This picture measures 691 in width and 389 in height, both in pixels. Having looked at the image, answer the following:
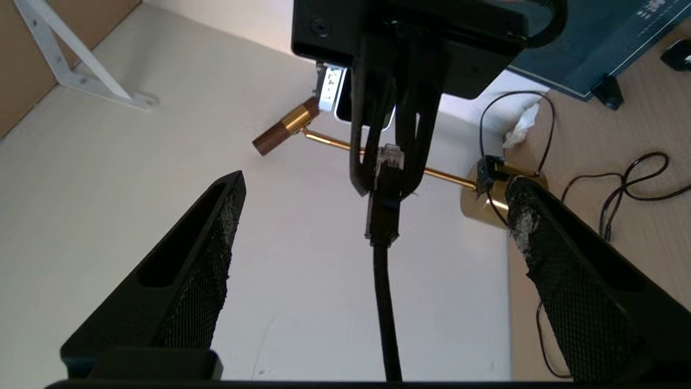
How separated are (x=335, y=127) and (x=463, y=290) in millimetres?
387

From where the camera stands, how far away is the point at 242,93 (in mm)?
713

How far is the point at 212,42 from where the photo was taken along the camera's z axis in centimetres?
75.7

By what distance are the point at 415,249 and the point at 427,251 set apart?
0.023 meters

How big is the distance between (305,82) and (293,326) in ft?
1.653

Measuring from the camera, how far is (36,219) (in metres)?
0.524

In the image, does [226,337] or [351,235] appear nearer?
[226,337]

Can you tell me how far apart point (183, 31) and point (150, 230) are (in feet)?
1.515

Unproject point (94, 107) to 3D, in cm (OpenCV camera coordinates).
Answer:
(-45.4, -16.8, 62.9)

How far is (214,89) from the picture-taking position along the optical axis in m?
0.703

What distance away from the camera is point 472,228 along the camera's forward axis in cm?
66.6

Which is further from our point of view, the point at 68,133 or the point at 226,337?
the point at 68,133

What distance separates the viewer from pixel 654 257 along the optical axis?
39.0cm

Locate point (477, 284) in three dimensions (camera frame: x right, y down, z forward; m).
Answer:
(0.231, 0.148, 0.613)

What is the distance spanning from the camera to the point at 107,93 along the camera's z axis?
63.7 centimetres

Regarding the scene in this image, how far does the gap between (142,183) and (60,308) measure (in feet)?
0.692

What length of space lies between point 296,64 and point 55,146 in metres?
0.474

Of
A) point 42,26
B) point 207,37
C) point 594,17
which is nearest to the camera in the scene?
point 594,17

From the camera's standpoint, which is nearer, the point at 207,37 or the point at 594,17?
the point at 594,17

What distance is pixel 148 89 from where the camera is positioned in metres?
0.670

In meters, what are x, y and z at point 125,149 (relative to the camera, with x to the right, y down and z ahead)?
(-0.383, -0.087, 0.605)

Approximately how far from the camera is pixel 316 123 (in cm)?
68.9

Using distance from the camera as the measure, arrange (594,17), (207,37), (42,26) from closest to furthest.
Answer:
(594,17), (42,26), (207,37)
